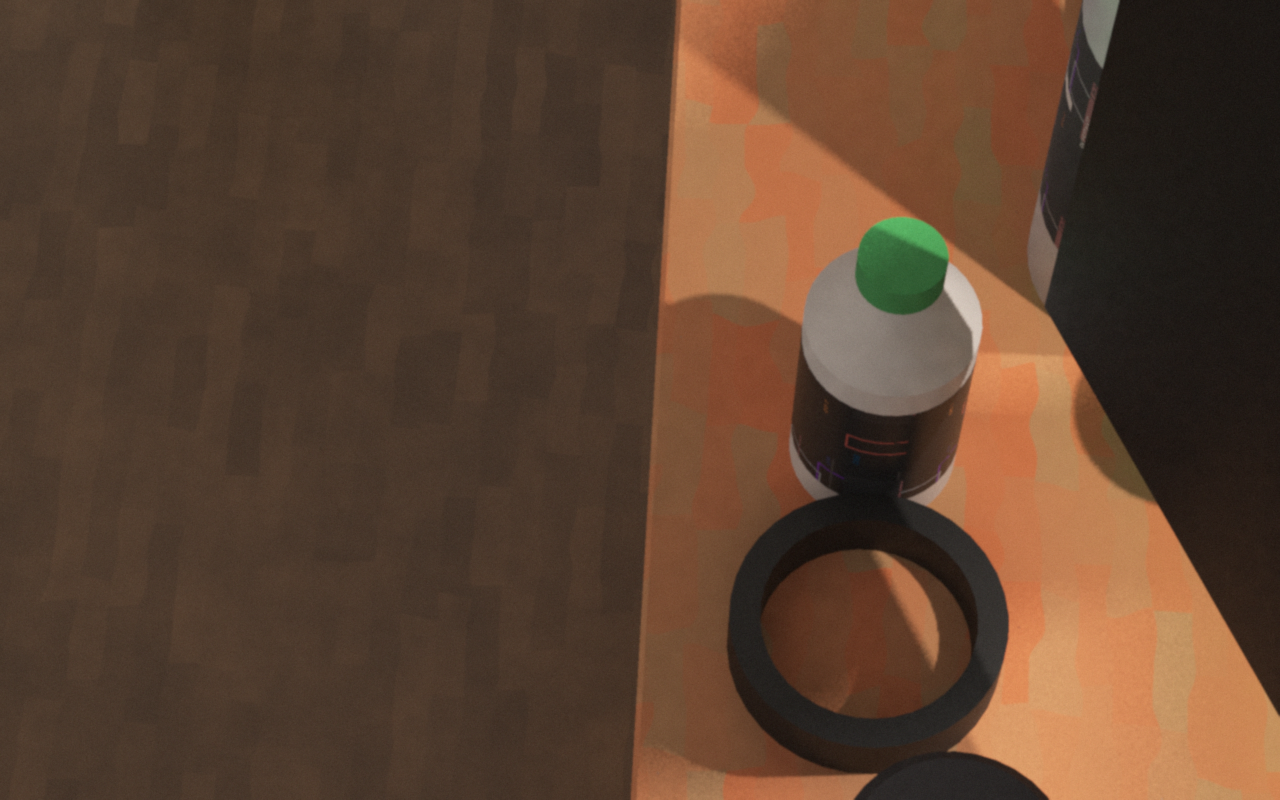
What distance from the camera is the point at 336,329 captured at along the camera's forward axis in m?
2.255

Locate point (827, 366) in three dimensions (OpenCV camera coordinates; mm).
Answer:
(63, -11, 1054)

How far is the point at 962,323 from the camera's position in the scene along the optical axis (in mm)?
1051

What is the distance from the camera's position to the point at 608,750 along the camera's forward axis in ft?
6.891

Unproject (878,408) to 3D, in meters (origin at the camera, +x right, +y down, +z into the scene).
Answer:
(0.081, 0.003, 1.057)

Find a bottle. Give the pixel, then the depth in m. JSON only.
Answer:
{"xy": [884, 367], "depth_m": 1.044}

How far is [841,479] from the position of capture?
1109 millimetres

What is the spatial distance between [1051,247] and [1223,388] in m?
0.262

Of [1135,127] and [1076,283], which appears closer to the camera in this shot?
[1135,127]

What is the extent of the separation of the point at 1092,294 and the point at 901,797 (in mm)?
166

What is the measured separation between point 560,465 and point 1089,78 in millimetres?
1180

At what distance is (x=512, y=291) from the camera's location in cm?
227.2

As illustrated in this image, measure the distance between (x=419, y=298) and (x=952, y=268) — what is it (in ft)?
4.045

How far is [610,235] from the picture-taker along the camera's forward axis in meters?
2.296

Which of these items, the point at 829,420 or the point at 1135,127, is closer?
the point at 1135,127

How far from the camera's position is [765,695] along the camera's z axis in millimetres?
1072

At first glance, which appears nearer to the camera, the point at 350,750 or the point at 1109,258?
the point at 1109,258

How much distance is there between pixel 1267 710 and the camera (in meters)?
1.097
